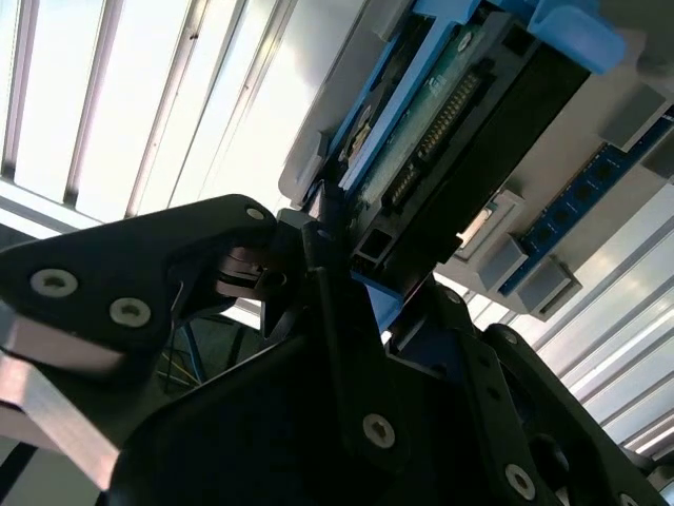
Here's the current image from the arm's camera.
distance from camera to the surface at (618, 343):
33.0 centimetres
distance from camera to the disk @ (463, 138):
9.8 centimetres
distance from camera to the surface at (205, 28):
22.3 centimetres
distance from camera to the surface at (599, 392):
36.1 centimetres
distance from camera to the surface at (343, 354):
7.8 centimetres
